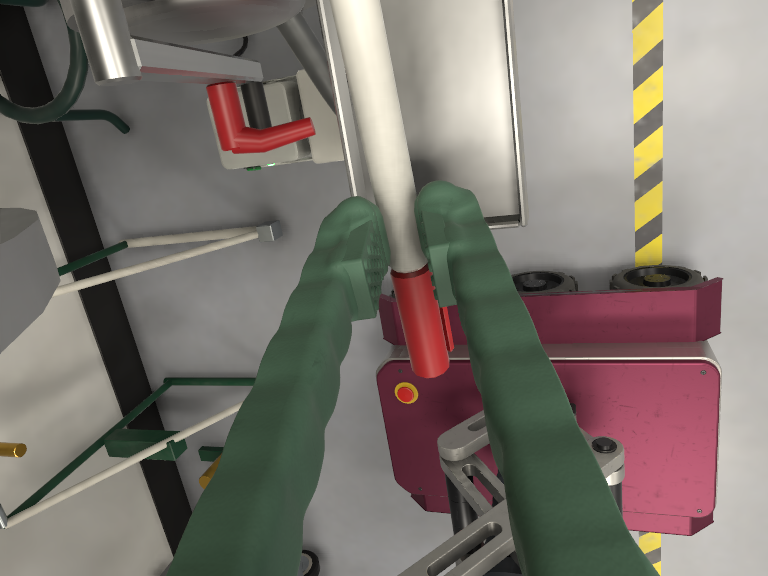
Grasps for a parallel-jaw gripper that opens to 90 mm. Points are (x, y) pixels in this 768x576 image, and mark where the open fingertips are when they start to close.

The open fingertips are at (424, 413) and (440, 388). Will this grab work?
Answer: No

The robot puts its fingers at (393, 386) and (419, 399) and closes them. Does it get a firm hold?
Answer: Yes

